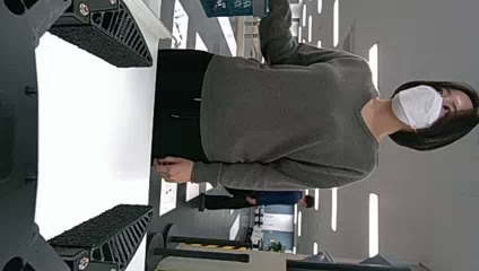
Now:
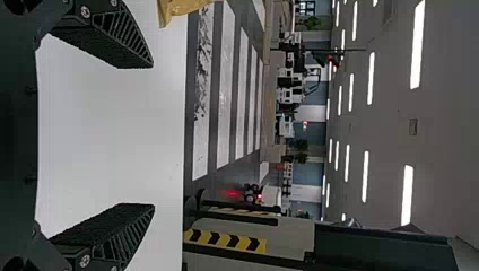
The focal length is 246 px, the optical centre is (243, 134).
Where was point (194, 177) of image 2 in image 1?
[162, 212]
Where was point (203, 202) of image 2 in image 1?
[171, 238]
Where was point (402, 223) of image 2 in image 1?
[370, 251]
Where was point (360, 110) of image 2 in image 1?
hidden
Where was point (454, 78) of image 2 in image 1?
hidden
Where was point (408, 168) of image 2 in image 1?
[372, 197]
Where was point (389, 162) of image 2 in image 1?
[355, 190]
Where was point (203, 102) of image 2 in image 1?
hidden
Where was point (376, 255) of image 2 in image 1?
out of view
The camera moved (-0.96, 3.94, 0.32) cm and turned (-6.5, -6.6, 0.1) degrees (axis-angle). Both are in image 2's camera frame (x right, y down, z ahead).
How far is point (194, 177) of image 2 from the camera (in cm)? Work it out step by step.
In image 1: (162, 212)
Lens distortion: small
Without the rotation = (162, 212) rotated by (6.5, 6.6, -0.1) degrees = (194, 180)
Parallax in y = 180 - 177 = 3 px, too small to triangulate
Depth by eye ≈ 257.7 cm
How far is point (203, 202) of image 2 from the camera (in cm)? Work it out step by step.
In image 1: (171, 238)
Lens distortion: small
Without the rotation = (171, 238) rotated by (6.5, 6.6, -0.1) degrees = (203, 204)
Parallax in y = 204 - 202 = 2 px, too small to triangulate
Depth by eye ≈ 274.3 cm
